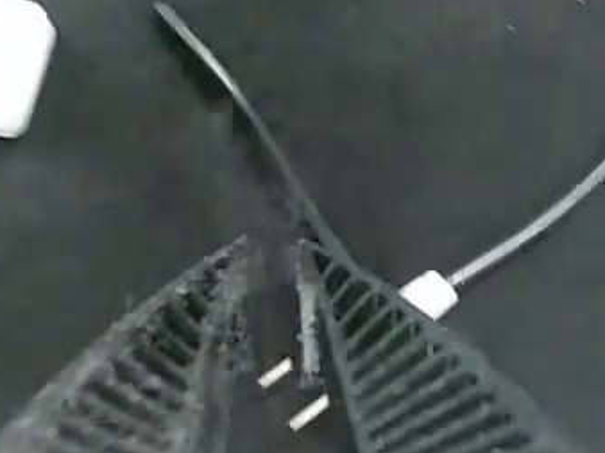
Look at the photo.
Seen from the camera, the small two-prong plug seen at 430,294 lies at a depth of 208 millimeters.
distance from the spot at 208,18 to the small two-prong plug seen at 430,294 is roughly 91 millimeters
The range from the camera to the spot at 473,160 is 218 millimeters.
The distance of the spot at 301,59 from the spot at 473,160 is about 54 millimeters.
The straight-line distance between the spot at 534,94 and the spot at 509,265 is 48 millimeters.
The camera sees the spot at 466,221 at a depth of 217 millimeters.
Looking through the camera, the spot at 97,97 is about 201 millimeters away.
